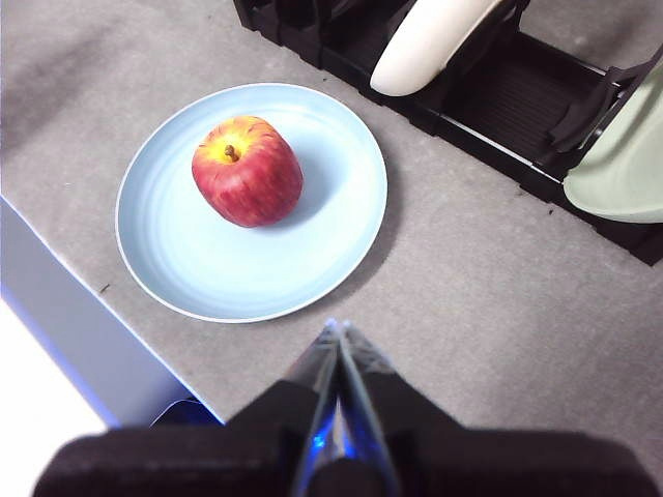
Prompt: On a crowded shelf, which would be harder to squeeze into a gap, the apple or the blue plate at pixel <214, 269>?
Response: the blue plate

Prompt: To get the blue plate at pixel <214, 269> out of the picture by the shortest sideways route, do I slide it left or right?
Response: left

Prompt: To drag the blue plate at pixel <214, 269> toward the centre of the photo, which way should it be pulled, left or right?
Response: right

